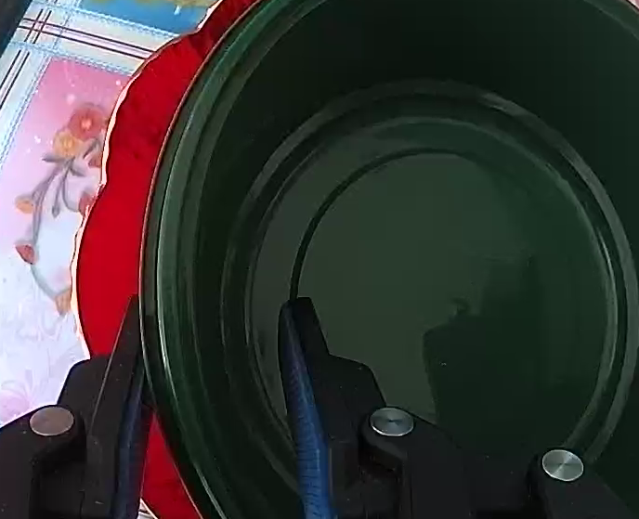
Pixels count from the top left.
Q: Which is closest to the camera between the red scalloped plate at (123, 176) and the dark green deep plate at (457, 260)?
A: the red scalloped plate
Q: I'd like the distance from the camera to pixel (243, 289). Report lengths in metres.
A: approximately 0.143 metres
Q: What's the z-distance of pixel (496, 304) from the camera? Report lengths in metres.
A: approximately 0.165 metres
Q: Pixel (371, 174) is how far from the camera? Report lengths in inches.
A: approximately 6.2 inches
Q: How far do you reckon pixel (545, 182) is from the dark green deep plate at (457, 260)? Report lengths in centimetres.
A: approximately 4.3 centimetres
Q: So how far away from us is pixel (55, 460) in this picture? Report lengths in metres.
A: approximately 0.072 metres
